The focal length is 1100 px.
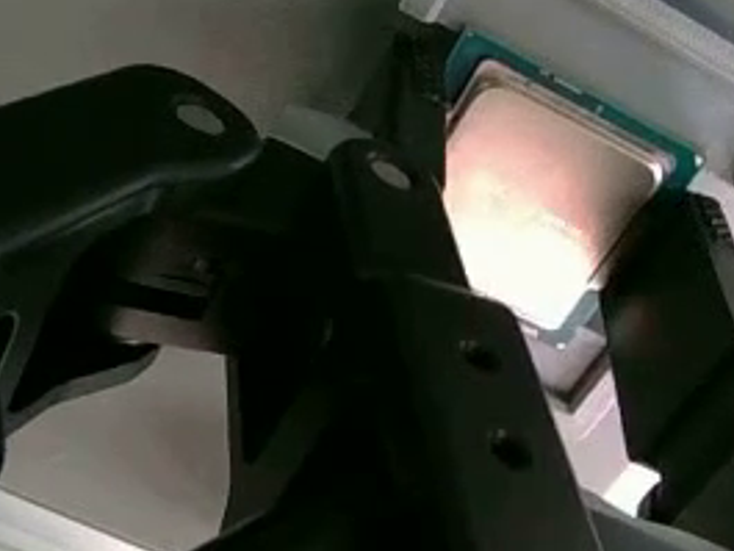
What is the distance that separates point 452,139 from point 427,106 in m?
0.014

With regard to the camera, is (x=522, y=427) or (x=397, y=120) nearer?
(x=522, y=427)

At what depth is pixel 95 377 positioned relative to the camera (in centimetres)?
10.8

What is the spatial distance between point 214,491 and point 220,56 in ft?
0.272

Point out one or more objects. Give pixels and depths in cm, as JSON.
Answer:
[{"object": "cpu", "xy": [549, 181], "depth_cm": 14.9}]

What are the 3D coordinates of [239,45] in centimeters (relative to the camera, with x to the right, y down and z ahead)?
(-1.8, -3.2, 15.5)

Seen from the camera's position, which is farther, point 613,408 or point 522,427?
point 613,408

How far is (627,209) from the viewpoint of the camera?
5.89 inches

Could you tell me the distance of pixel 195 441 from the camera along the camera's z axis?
19.5 cm

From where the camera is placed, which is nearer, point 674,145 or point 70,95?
point 70,95

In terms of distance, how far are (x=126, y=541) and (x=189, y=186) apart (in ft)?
0.425

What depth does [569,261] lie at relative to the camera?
15.6cm

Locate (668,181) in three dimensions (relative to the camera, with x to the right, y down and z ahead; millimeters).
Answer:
(41, -13, 146)

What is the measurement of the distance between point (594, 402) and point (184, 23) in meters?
0.082

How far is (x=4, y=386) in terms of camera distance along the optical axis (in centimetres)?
9.7

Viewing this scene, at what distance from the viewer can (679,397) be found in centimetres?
13.3

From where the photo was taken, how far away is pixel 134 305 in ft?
0.358

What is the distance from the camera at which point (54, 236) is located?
0.091m
